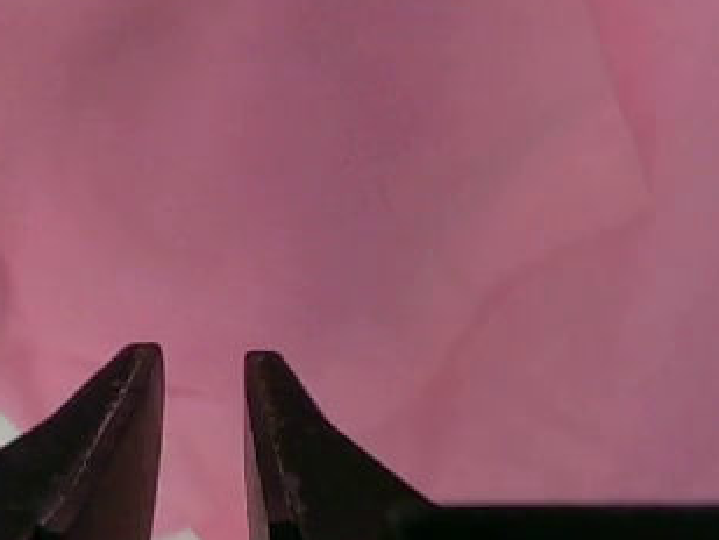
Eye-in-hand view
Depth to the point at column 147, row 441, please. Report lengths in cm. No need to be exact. 14
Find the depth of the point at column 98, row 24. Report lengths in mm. 201
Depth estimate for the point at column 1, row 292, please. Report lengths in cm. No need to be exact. 22
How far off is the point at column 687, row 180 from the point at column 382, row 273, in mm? 74
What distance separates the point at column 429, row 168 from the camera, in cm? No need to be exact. 22
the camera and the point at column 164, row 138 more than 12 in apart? No
